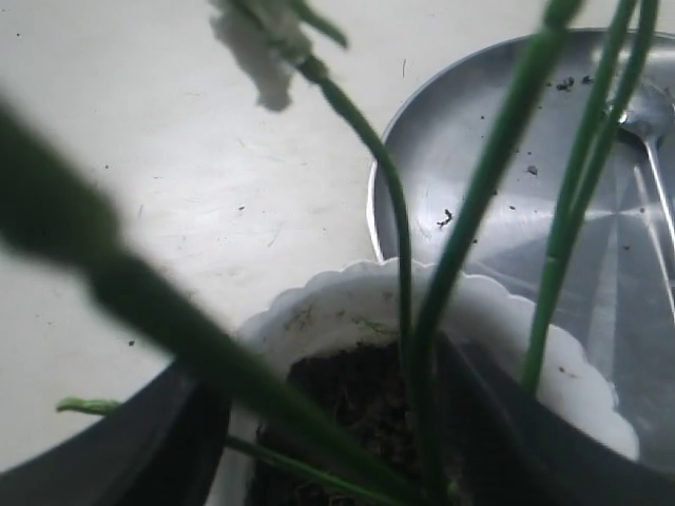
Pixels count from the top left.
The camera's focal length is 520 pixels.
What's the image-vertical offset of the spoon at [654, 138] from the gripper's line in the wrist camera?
1.6 cm up.
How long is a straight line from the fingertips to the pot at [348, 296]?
About 6.2 cm.
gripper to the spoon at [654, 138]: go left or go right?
Right.
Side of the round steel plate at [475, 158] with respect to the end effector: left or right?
Right.
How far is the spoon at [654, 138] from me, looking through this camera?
About 29.0 cm.
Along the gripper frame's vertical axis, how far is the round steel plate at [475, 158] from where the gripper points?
0.3 cm up.
